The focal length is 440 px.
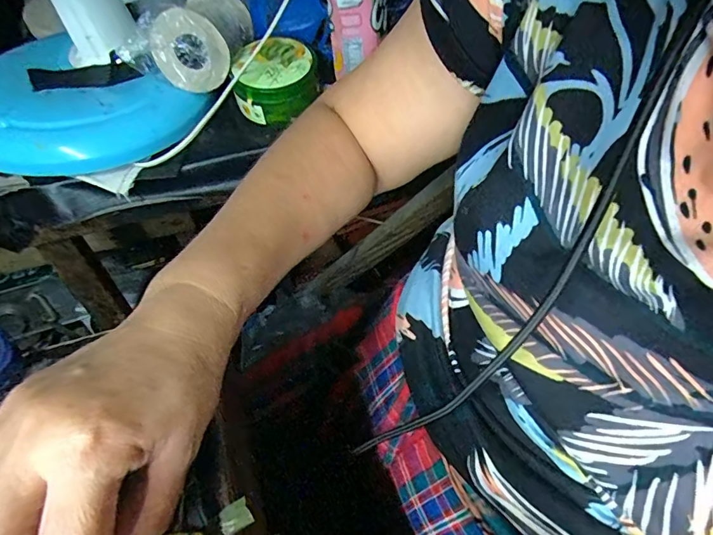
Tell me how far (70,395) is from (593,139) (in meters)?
0.237

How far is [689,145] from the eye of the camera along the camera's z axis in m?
0.166

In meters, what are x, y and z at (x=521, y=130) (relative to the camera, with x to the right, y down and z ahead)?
(0.078, -0.065, 0.210)

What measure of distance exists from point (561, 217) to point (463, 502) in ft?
0.583

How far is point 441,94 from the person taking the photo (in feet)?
0.882

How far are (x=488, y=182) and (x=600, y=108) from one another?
61 millimetres

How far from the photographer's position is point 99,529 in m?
0.154

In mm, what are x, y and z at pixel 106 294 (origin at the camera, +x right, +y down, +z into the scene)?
(-380, 41, 671)

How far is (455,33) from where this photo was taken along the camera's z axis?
0.238 meters

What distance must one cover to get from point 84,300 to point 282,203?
1.729 ft

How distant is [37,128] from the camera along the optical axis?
474 mm

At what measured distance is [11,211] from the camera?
505 mm

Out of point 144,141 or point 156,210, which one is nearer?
point 144,141

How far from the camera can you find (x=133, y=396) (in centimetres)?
16.9

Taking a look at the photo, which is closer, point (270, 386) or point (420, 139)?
point (420, 139)

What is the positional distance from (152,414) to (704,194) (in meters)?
0.225

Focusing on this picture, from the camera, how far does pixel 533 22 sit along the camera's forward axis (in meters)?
0.199

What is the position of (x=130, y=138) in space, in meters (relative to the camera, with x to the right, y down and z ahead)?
(-0.250, -0.143, 0.490)

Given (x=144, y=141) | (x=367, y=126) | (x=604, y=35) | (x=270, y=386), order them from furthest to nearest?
(x=144, y=141) > (x=270, y=386) > (x=367, y=126) > (x=604, y=35)

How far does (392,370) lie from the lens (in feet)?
1.083

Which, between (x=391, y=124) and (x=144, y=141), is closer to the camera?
(x=391, y=124)

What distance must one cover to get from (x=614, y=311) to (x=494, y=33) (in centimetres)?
14.8

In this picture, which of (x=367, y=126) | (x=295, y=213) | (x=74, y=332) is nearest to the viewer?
(x=295, y=213)
